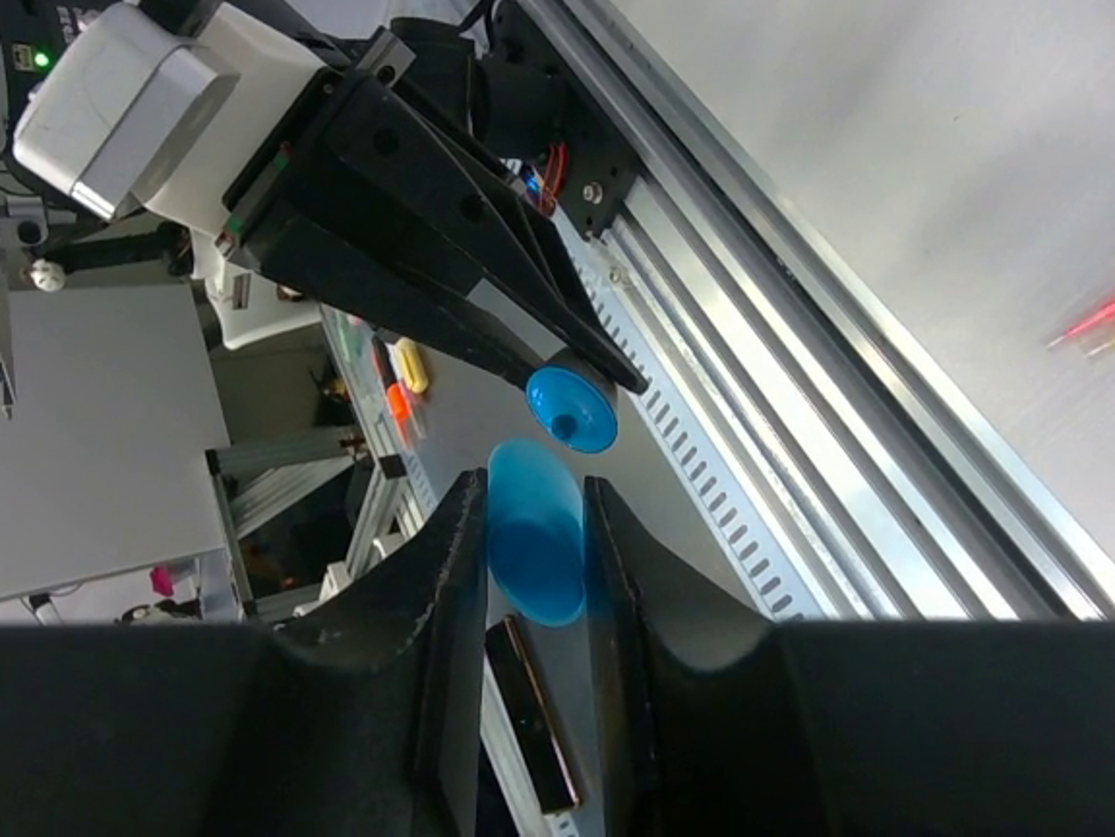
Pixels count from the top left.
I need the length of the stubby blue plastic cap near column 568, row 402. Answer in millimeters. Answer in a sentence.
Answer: The longest side of the stubby blue plastic cap near column 568, row 402 is approximately 27 millimetres.
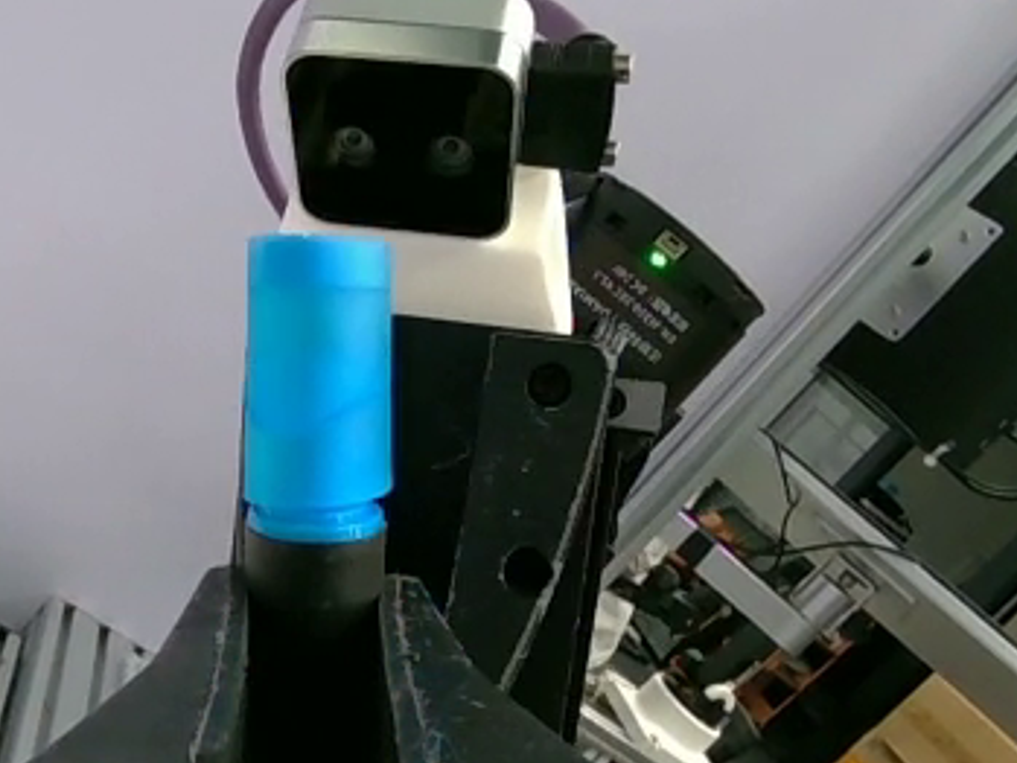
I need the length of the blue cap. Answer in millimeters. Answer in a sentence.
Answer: The longest side of the blue cap is approximately 34 millimetres.
